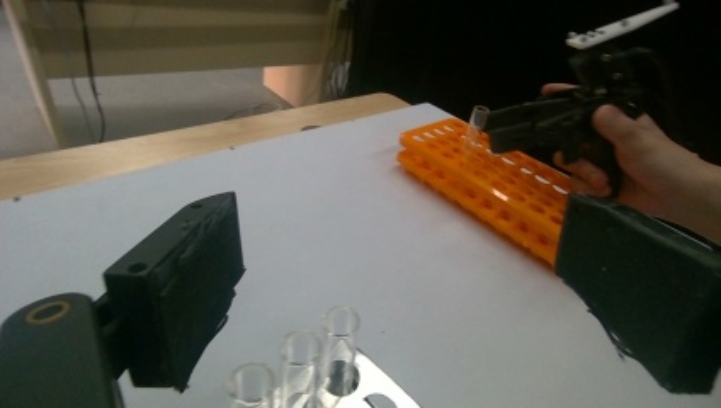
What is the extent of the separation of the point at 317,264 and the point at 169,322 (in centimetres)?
25.6

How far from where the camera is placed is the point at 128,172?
0.370 meters

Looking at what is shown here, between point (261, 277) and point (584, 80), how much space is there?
13.16 inches

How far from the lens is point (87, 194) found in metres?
0.334

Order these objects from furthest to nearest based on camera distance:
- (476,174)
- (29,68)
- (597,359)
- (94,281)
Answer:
(29,68), (476,174), (597,359), (94,281)

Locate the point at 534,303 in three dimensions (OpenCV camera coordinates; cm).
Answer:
(15.7, 9.0, 33.1)

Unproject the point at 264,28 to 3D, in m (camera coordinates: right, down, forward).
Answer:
(-0.417, -0.765, 1.595)

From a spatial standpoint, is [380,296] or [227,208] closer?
[227,208]

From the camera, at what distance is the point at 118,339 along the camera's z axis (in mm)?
63

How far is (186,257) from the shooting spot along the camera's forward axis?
0.233 feet

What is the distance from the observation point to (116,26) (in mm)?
1249

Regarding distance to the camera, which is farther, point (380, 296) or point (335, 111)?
point (335, 111)

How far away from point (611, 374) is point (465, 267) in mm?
137

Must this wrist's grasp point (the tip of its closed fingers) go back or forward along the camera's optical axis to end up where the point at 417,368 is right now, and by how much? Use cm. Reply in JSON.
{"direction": "forward", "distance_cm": 14.8}

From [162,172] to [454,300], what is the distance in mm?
315

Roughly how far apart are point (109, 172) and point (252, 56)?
1.413 meters

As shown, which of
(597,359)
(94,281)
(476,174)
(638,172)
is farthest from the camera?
(476,174)

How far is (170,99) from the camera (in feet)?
6.425

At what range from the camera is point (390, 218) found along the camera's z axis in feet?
1.283

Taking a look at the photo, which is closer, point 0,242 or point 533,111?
point 0,242

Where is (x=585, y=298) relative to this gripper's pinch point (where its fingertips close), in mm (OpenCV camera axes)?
(43, 20, -25)

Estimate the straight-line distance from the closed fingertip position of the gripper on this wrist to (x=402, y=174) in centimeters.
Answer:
36.4

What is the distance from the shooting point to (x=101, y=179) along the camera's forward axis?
0.354m

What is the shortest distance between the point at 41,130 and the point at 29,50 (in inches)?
20.91

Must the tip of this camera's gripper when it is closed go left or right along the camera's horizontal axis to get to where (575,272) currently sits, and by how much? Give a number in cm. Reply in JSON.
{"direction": "right", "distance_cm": 4.3}

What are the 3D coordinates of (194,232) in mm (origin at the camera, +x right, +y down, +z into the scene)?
(-35, 6, 77)

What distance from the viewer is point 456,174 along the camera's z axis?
1.325 feet
